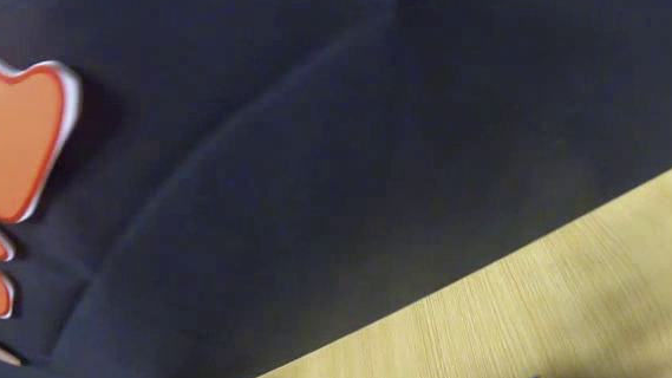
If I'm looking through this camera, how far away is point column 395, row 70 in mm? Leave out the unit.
200
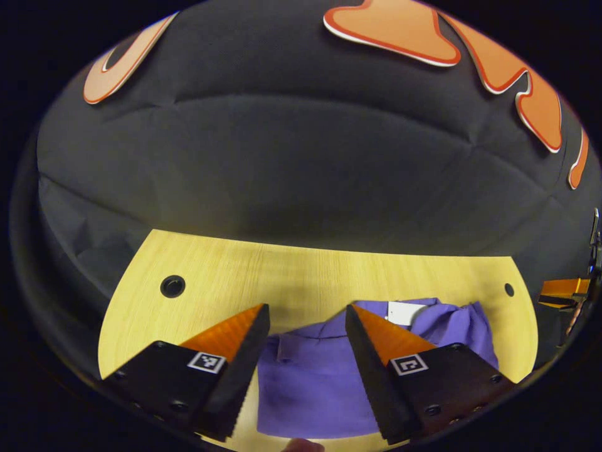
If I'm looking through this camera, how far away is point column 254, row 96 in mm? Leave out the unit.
150
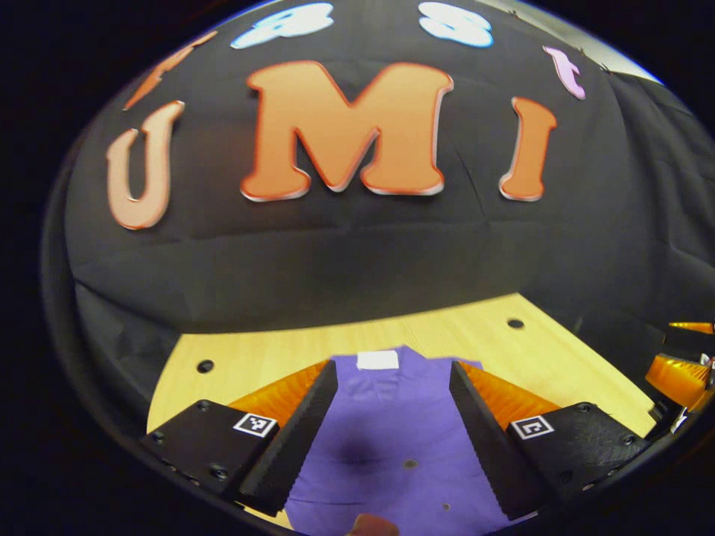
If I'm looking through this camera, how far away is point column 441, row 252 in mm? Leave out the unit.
549
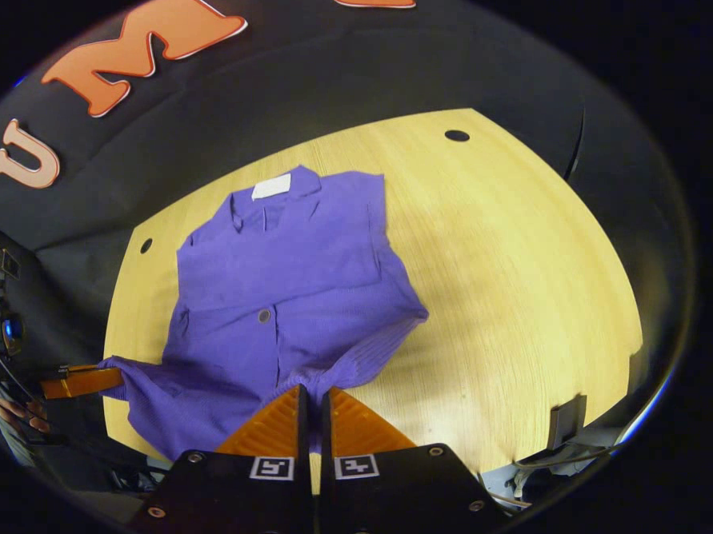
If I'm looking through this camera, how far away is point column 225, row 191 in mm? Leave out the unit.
538
